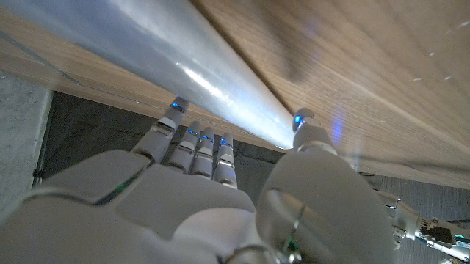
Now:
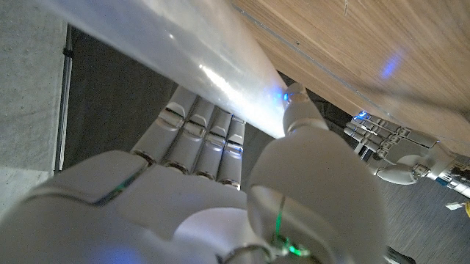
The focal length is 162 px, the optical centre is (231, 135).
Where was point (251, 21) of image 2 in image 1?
[210, 123]
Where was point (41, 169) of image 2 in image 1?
out of view
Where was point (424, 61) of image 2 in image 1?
[346, 142]
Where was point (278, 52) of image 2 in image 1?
[240, 135]
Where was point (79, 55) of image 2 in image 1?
[50, 173]
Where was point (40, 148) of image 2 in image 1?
out of view
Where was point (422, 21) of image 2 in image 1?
[327, 128]
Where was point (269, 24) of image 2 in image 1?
[225, 124]
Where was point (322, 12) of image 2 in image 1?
hidden
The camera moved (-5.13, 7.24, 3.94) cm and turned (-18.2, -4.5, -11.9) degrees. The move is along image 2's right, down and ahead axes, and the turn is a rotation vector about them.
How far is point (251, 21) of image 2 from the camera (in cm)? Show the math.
In image 1: (210, 123)
Lens distortion: small, but non-square pixels can throw off triangulation
Depth ≈ 39.7 cm
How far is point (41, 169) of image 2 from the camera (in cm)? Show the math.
In image 1: out of view, so can't triangulate
Depth ≈ 72.2 cm
